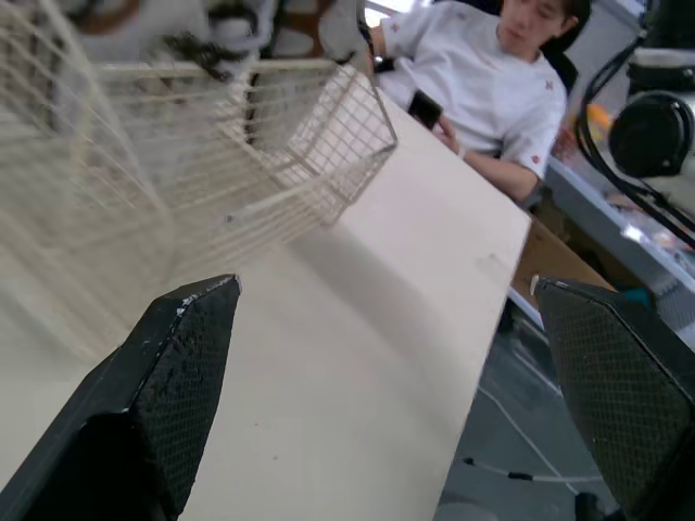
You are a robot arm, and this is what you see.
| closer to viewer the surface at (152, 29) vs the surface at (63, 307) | surface at (152, 29) |
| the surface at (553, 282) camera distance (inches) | 3.7 |
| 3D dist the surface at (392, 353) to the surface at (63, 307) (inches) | 9.5 |
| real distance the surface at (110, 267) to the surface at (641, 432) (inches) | 11.4 |
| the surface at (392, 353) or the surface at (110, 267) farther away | surface at (392, 353) |
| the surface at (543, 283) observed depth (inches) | 3.9 |
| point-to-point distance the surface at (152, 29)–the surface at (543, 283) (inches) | 7.7 |
